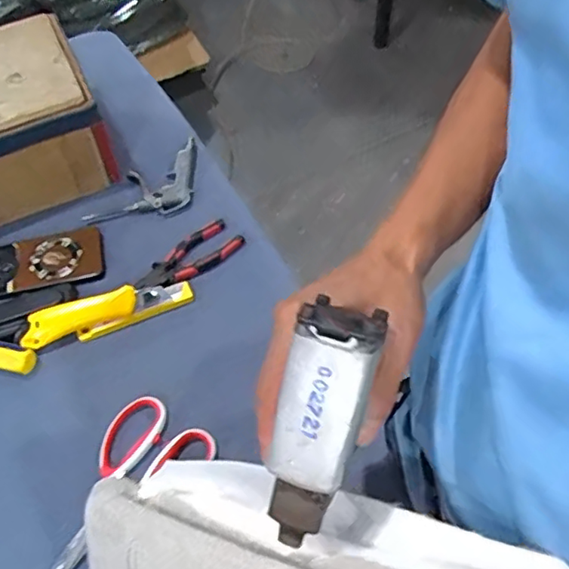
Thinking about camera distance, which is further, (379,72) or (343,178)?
(379,72)

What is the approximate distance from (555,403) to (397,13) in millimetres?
2070

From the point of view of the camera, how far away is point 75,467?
0.542 m

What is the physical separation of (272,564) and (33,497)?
12.20 inches

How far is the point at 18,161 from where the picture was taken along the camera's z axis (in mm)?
686

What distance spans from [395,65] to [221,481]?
6.302ft

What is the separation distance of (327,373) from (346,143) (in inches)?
66.87

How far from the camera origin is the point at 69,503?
519 millimetres

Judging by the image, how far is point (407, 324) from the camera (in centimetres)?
32.2

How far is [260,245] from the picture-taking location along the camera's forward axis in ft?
2.335

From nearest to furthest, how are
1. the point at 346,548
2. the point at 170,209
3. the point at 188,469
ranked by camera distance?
1. the point at 346,548
2. the point at 188,469
3. the point at 170,209

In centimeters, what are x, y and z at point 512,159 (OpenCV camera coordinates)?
(10.2, -5.5, 27.7)

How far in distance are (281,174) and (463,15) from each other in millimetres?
834

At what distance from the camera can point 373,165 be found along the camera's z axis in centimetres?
185.8

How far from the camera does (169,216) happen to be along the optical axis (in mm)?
735

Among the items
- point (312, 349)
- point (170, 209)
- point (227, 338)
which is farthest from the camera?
point (170, 209)

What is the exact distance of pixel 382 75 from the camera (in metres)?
2.045

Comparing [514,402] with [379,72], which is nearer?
[514,402]

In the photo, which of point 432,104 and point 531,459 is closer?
point 531,459

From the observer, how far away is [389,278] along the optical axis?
33.7 centimetres

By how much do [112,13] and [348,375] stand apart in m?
1.948

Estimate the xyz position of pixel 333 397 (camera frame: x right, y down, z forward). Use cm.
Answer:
(2.4, 5.5, 28.1)

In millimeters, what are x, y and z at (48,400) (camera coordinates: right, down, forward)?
(-250, 123, 593)
